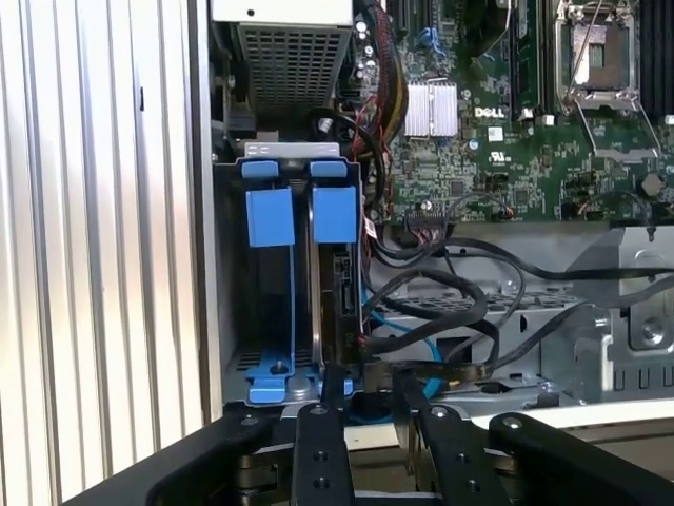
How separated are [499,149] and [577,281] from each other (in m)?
0.125

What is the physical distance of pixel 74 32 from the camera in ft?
1.050

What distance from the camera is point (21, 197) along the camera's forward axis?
316 millimetres

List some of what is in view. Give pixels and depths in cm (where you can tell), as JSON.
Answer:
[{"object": "disk", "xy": [337, 283], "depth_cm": 20.4}, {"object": "blue wire", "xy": [435, 354]}]

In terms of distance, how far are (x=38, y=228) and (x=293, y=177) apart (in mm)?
239

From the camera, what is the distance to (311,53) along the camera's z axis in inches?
8.34

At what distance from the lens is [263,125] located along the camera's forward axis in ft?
1.045

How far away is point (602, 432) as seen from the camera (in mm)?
204

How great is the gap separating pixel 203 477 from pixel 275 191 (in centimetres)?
12.7

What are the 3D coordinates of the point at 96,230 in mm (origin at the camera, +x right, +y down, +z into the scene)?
(-188, -22, 325)

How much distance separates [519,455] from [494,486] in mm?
33

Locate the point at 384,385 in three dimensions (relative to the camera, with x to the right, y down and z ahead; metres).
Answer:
(0.024, 0.061, 0.202)

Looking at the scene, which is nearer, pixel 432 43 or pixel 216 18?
pixel 216 18

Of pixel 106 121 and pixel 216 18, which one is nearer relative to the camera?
pixel 216 18

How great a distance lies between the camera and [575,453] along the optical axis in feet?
0.322

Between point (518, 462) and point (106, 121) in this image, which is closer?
point (518, 462)

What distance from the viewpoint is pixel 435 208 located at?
1.132ft

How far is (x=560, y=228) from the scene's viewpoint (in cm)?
37.5
